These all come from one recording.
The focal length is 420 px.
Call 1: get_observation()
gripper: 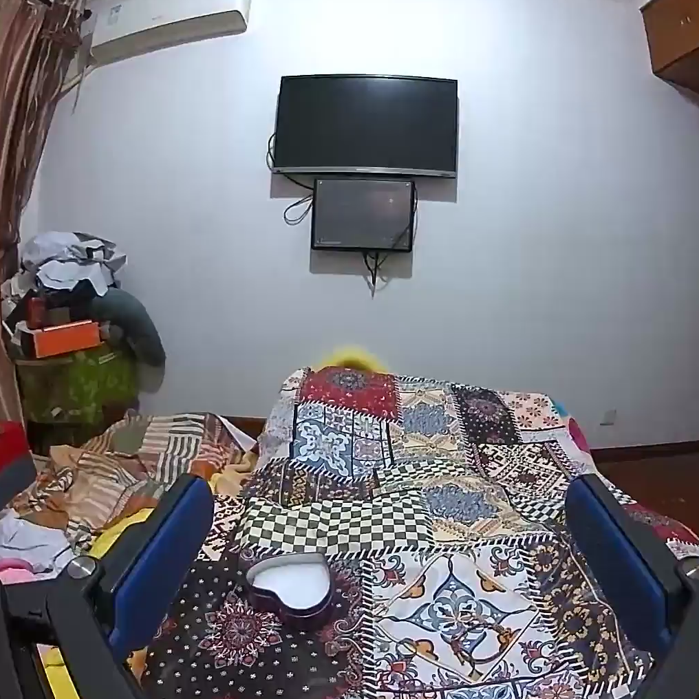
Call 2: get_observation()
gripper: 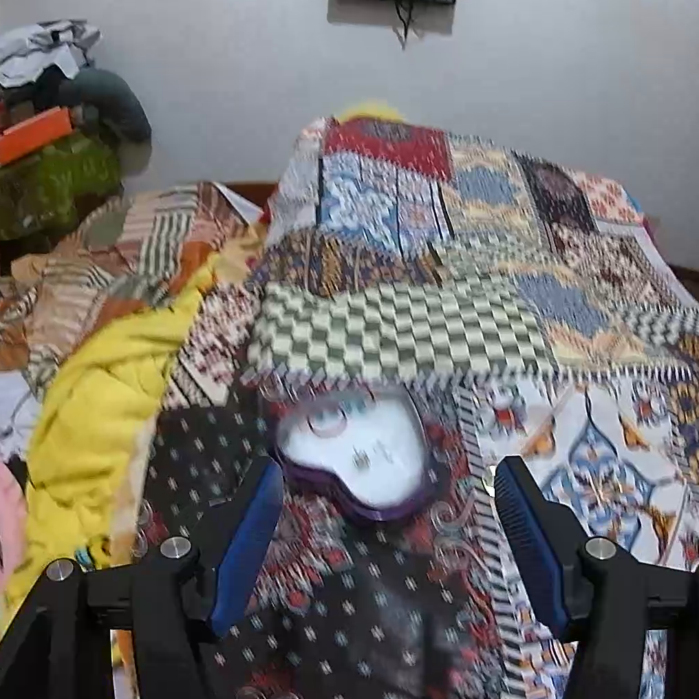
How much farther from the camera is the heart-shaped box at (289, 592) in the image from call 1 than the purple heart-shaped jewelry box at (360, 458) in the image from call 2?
13.3 cm
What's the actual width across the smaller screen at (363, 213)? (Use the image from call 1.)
~38.8 cm
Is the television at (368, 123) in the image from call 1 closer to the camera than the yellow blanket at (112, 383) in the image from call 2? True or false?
False
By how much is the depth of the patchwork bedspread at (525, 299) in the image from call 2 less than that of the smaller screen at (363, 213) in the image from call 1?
115.8 cm
